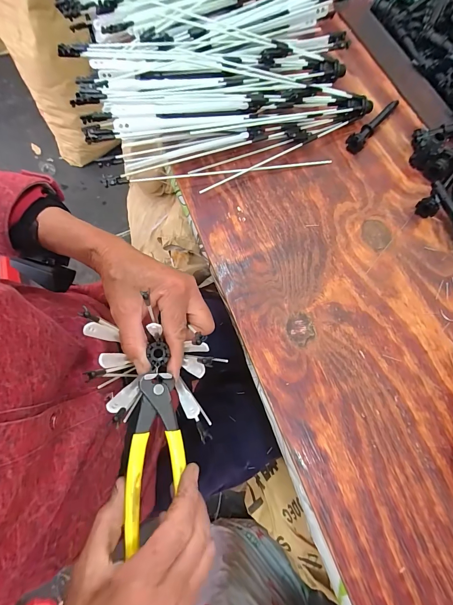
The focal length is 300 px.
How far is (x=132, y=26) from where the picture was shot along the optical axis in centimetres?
34.7

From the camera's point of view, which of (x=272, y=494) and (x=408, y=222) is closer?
(x=408, y=222)

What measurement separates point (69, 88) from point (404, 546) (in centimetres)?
123.7

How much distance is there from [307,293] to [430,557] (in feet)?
0.799

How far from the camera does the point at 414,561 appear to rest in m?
0.245

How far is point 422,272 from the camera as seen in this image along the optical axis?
31.6cm

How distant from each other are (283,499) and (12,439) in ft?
1.655

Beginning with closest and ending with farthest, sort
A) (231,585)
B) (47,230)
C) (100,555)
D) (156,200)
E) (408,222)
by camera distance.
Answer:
(100,555), (47,230), (408,222), (231,585), (156,200)

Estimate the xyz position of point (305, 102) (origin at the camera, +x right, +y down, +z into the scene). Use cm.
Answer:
(9.0, -22.5, 33.6)

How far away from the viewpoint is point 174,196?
2.609ft

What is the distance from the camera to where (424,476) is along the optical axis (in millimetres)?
261

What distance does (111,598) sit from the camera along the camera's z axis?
0.200 m

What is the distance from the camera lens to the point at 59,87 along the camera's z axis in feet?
2.971

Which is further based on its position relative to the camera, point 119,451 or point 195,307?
point 119,451

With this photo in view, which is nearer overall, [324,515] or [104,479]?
[324,515]

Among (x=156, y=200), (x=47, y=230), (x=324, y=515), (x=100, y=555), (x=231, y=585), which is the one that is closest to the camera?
(x=100, y=555)

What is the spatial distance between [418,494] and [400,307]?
16.8cm

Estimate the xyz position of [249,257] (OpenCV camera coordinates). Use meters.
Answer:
(0.025, -0.050, 0.327)

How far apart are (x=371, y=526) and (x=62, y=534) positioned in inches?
11.80

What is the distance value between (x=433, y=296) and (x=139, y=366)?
11.89 inches

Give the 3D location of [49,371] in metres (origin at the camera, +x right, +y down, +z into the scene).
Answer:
(-0.146, 0.057, 0.244)

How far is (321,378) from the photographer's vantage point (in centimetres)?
28.8

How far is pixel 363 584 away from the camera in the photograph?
9.54 inches
